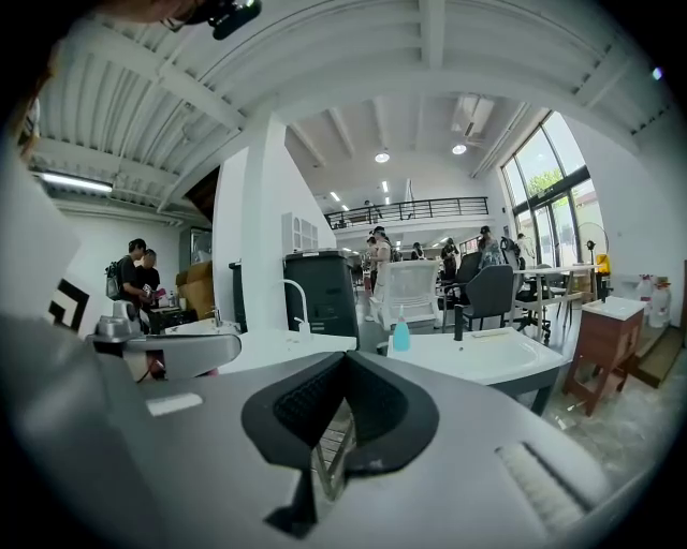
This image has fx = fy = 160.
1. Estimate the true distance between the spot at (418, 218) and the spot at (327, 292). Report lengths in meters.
The distance separating the spot at (418, 218) and the spot at (327, 292) is roughly 5.500 meters.
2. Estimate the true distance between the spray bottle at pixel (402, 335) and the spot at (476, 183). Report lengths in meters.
The distance separating the spray bottle at pixel (402, 335) and the spot at (476, 183) is roughly 7.098 meters.
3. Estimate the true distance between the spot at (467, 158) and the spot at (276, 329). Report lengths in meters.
The distance separating the spot at (467, 158) and the spot at (276, 329) is roughly 7.635 meters.
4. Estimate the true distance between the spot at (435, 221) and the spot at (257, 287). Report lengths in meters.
The distance separating the spot at (435, 221) and the spot at (257, 287) is roughly 6.082 meters.
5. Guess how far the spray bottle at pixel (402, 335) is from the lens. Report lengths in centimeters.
From where the picture was taken, the spray bottle at pixel (402, 335) is about 67.9 centimeters away.
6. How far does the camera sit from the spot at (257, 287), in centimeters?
Relative to the camera, the spot at (257, 287) sits at a depth of 101.7 centimeters.
